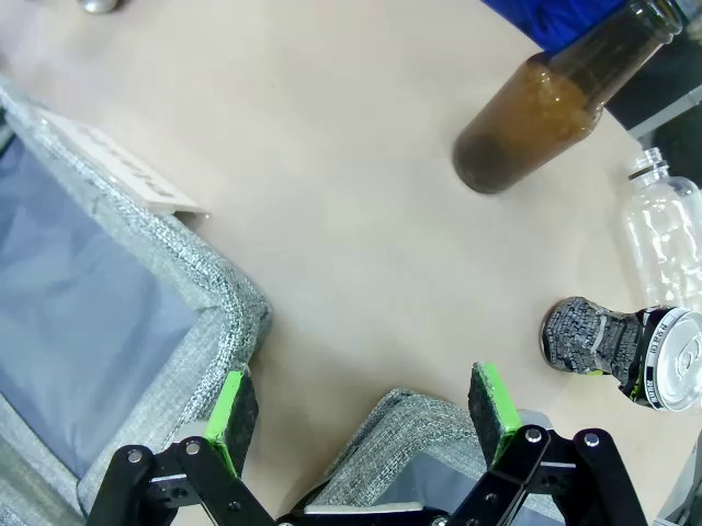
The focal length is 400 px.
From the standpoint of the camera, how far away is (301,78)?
0.900 feet

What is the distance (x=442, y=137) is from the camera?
0.929ft

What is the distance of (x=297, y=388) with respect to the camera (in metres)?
0.24

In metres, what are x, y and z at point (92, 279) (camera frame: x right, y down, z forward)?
(-0.170, 0.005, 0.222)

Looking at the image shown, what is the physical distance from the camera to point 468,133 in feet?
0.84

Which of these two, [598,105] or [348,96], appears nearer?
[598,105]

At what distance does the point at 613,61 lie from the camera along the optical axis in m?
0.14

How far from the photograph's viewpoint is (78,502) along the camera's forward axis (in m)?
0.19

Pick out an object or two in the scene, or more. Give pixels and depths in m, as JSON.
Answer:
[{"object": "dark can", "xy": [609, 341], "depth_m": 0.206}]

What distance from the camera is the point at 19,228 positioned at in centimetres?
21.7

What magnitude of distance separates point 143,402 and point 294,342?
105 millimetres

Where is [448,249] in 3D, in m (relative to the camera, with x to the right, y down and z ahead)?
(0.067, -0.016, 0.272)

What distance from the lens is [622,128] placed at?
1.039 ft

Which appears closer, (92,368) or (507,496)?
(507,496)

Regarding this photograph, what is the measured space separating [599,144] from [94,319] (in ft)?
1.43

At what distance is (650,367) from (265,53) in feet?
1.08

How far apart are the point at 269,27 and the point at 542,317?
315 mm

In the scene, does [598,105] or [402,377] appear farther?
[402,377]
